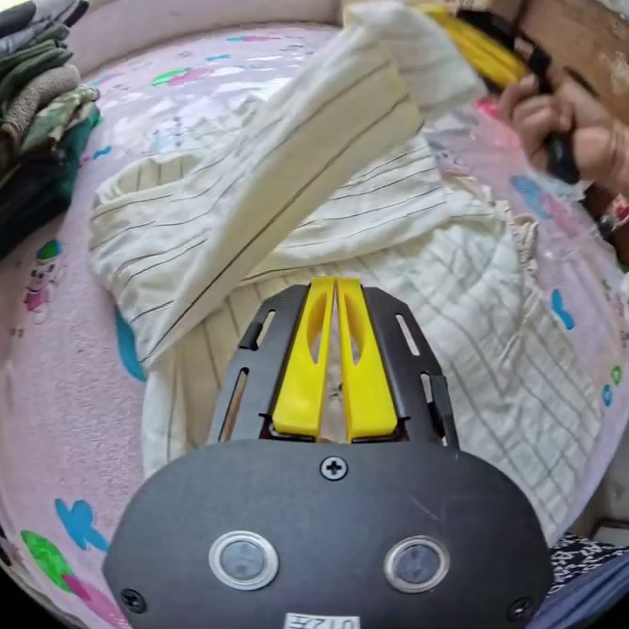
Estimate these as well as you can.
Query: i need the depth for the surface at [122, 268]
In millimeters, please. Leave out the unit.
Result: 176
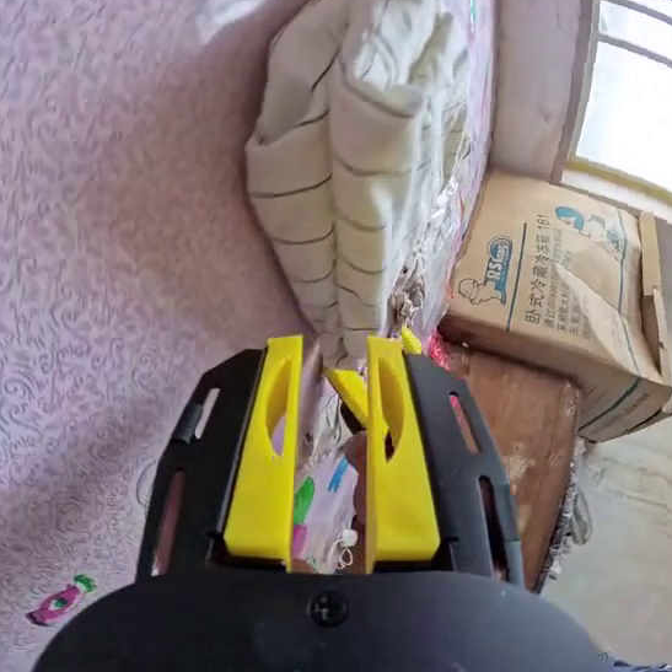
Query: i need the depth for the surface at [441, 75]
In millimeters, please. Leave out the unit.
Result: 218
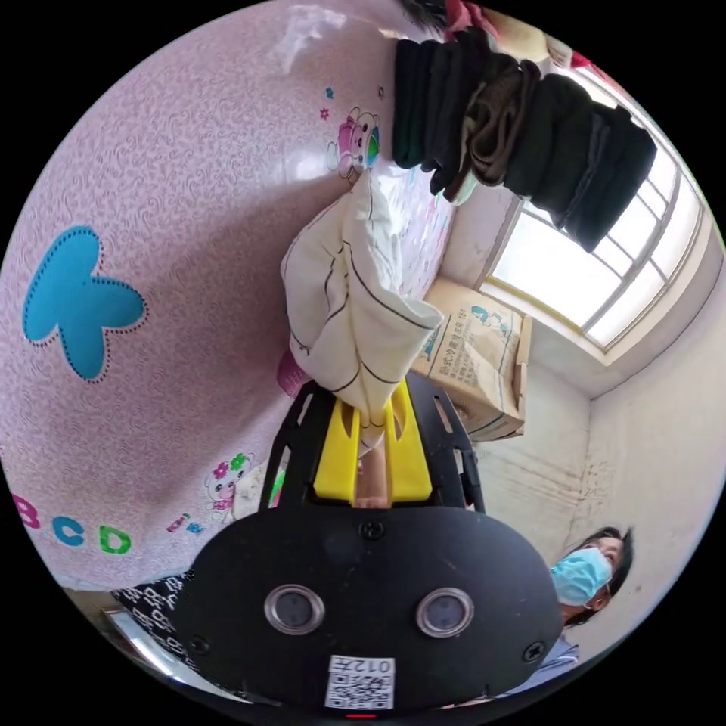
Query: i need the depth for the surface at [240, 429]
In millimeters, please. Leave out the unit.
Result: 238
